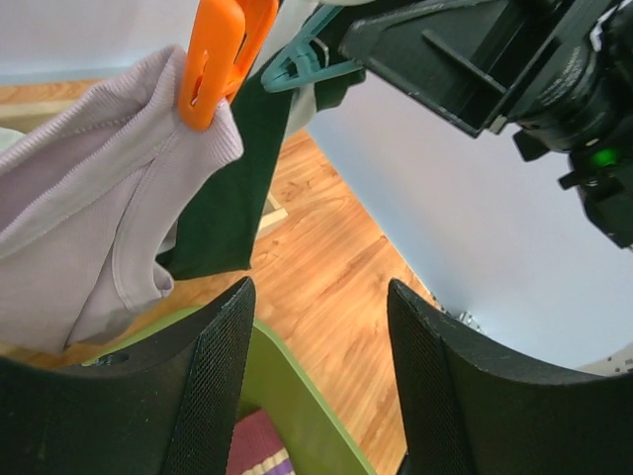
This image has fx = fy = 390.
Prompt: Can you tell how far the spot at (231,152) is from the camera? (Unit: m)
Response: 0.157 meters

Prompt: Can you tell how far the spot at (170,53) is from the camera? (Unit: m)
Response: 0.137 meters

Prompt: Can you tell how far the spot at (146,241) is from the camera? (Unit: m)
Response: 0.214 meters

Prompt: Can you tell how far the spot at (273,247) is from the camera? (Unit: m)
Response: 0.595 meters

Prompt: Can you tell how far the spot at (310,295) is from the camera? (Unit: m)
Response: 0.595 meters

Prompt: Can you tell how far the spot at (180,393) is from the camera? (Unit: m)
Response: 0.074 meters

